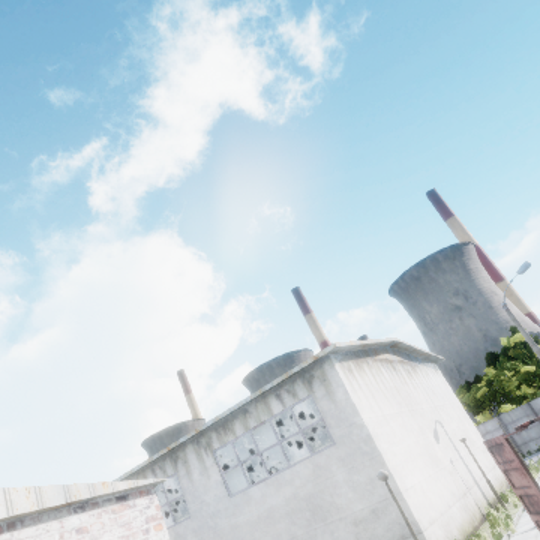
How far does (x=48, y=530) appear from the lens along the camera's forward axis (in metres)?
7.50

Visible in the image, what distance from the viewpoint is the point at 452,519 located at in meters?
18.5

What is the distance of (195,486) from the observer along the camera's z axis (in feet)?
68.3

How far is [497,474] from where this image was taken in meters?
27.7

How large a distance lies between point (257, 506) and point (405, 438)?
666 cm

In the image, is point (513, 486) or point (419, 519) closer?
point (513, 486)

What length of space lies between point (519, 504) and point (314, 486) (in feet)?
33.6

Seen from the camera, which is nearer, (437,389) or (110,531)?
(110,531)

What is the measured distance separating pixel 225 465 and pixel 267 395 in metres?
18.3

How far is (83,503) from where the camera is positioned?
8289mm

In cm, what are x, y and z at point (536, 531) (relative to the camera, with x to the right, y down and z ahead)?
(847, 859, 1595)

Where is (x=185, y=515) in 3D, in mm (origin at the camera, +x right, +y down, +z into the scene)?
(-7541, 21800, 40116)

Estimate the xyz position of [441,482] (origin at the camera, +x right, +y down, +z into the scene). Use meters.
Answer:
(6.94, 8.93, 20.08)

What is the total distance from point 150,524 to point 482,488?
20.2 m

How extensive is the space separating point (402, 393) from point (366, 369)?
10.5ft

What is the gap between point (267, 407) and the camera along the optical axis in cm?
1971

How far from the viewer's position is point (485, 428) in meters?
45.2

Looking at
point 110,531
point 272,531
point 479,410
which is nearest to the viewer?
point 110,531

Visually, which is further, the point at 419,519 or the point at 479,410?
the point at 479,410

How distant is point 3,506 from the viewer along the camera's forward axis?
22.8ft

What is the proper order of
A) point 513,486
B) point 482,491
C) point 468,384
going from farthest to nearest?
point 468,384
point 482,491
point 513,486

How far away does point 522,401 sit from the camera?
1819 inches

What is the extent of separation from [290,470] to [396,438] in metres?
4.36
